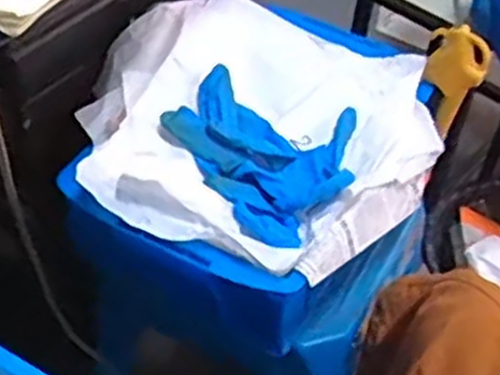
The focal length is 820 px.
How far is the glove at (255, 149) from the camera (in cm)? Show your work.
Endpoints: (212, 69), (331, 201)
Actual size ~ 15.9 cm
Size in the image = sqrt((331 - 212)**2 + (201 - 69)**2) = 178 px
Distance from the camera = focal length * actual size / size in the image = 820 * 15.9 / 178 = 73.2 cm
